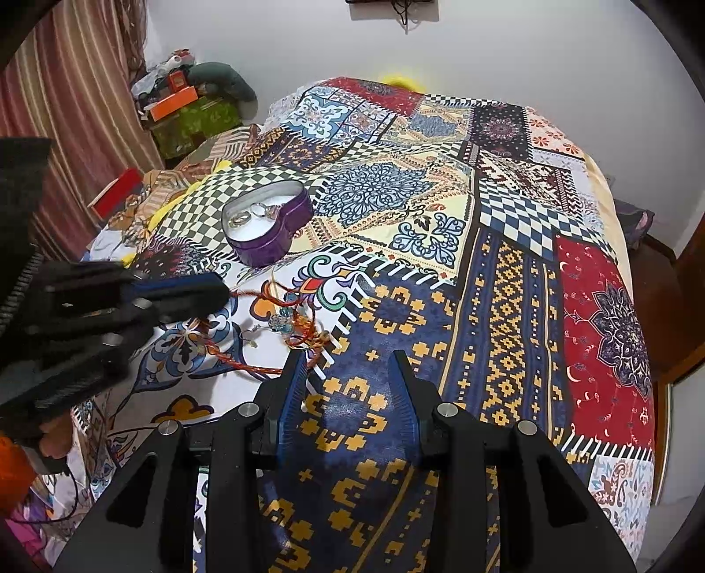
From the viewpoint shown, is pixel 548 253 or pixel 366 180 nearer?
pixel 548 253

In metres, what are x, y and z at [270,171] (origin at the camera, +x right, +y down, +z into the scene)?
(-0.112, -0.184, 0.380)

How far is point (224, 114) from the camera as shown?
131.9 cm

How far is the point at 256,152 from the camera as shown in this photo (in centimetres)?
43.4

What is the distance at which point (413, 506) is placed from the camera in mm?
83

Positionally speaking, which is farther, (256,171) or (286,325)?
(256,171)

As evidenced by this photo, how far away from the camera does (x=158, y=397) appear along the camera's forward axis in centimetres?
13.4

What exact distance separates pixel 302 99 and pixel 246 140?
1.635 ft

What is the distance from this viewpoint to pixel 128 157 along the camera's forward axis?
1193 millimetres

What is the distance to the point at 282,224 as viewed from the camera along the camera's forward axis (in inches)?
9.87

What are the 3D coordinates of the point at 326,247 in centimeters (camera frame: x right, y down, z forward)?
(-1.3, -3.4, 20.9)

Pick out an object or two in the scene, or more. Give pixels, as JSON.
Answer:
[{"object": "striped curtain", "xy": [66, 110]}, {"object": "red-orange cord bracelet", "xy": [281, 325]}, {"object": "purple heart-shaped tin", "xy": [269, 222]}]

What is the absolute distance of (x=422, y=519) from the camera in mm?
80

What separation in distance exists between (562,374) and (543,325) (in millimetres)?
43

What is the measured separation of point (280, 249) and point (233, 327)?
10.3cm

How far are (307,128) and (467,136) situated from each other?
13.91 inches

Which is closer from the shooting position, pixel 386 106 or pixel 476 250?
pixel 476 250

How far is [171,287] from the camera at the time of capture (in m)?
0.118
